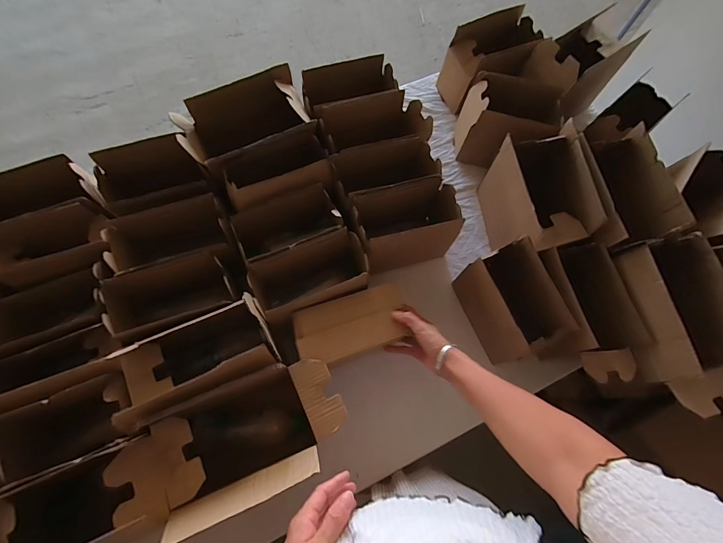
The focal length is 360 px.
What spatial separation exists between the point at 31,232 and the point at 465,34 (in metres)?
1.003

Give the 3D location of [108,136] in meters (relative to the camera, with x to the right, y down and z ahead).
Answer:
(-1.255, -0.667, 1.780)

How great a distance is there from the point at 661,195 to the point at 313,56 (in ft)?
6.258

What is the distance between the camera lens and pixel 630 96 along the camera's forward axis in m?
0.807

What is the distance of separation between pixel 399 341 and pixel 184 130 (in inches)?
23.19

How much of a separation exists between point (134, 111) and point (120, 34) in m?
0.577

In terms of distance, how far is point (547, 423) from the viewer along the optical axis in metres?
0.410

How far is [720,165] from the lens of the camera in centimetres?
79.5

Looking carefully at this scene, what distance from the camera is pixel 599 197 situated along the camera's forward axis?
2.151ft

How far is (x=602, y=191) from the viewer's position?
2.160 feet

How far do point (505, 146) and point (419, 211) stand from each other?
0.691ft

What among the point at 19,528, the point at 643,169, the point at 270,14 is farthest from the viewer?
the point at 270,14

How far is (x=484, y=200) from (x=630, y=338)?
0.412m

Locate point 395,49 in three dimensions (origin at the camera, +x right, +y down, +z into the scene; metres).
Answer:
(0.188, -1.240, 2.007)

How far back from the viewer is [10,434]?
1.831 feet

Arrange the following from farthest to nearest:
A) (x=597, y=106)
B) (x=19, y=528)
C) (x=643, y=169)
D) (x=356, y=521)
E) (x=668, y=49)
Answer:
1. (x=597, y=106)
2. (x=668, y=49)
3. (x=643, y=169)
4. (x=19, y=528)
5. (x=356, y=521)

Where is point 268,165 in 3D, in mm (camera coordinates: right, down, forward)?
(-177, -203, 685)

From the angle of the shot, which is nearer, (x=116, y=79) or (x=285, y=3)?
(x=116, y=79)

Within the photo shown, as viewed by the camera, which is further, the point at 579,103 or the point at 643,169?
the point at 579,103

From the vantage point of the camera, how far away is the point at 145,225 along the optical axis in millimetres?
678

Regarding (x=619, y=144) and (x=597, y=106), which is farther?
(x=597, y=106)

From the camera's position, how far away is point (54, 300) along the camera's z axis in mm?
680

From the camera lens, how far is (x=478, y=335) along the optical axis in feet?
2.582
